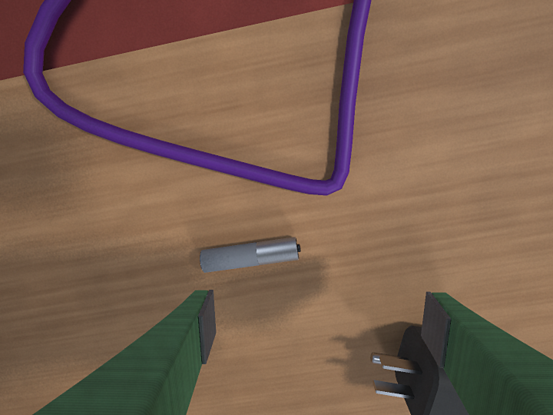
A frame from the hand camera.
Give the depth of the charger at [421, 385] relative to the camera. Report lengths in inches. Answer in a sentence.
The charger at [421, 385] has a depth from the camera of 5.8 inches.

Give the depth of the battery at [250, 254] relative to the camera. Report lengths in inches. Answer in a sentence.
The battery at [250, 254] has a depth from the camera of 6.1 inches.

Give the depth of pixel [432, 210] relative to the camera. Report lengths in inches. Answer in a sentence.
Pixel [432, 210] has a depth from the camera of 6.2 inches.

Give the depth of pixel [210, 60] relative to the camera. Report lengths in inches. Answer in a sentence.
Pixel [210, 60] has a depth from the camera of 5.7 inches.

